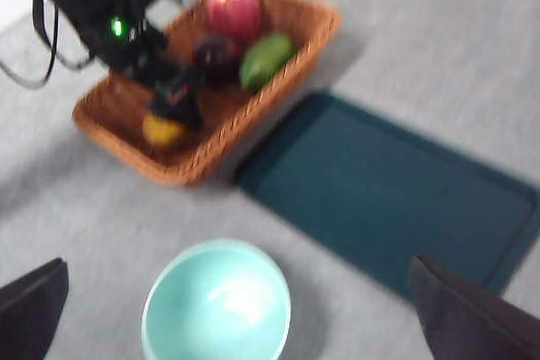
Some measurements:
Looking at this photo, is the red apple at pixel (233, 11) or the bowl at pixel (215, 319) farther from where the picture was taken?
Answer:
red apple
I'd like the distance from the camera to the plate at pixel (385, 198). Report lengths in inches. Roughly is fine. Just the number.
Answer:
18
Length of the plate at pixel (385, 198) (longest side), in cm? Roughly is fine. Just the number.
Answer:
27
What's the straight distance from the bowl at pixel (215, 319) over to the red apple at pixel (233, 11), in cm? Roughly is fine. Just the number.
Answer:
35
